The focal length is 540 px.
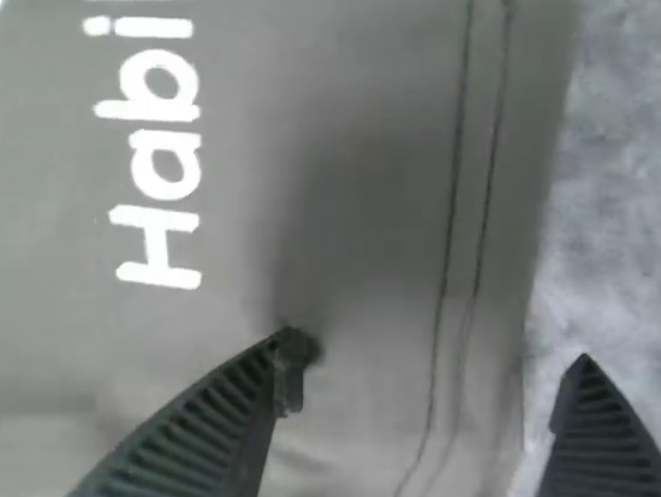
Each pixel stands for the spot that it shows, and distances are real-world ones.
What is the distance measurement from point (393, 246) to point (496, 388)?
0.165 ft

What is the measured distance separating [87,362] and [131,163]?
0.06 meters

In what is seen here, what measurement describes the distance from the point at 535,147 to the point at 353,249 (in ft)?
0.16

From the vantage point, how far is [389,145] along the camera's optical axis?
0.13m

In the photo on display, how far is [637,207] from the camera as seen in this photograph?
0.13 metres

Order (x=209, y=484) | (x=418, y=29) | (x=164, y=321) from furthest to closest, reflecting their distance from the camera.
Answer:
(x=164, y=321) > (x=418, y=29) > (x=209, y=484)

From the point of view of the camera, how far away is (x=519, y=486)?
160 mm

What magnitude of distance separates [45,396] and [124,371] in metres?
0.02

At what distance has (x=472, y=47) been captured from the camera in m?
0.12

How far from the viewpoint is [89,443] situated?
0.15 meters

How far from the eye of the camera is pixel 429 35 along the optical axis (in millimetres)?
120

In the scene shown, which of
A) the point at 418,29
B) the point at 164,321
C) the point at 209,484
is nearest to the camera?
the point at 209,484

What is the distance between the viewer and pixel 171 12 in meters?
0.12

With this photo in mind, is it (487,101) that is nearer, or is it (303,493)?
(487,101)

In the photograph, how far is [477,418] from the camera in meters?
0.15

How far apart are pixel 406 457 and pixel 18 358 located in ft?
0.35

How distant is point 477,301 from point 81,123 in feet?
0.35

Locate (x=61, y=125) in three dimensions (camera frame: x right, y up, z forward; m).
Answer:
(-0.065, 0.030, 0.134)

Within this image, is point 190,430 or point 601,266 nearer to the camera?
point 190,430

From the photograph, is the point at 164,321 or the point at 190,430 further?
the point at 164,321

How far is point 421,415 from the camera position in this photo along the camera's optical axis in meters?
0.14

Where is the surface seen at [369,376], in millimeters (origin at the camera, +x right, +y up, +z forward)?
(10, -33, 140)

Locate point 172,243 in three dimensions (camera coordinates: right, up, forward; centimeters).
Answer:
(-3.9, 0.1, 13.4)
